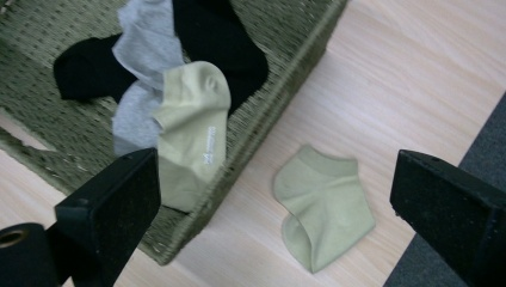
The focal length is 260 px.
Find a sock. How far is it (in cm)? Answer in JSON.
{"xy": [319, 191], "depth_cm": 28.8}
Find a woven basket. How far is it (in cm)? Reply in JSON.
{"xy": [290, 25], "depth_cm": 30.0}
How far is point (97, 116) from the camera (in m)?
0.32
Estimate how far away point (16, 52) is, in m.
0.34
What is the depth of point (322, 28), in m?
0.18
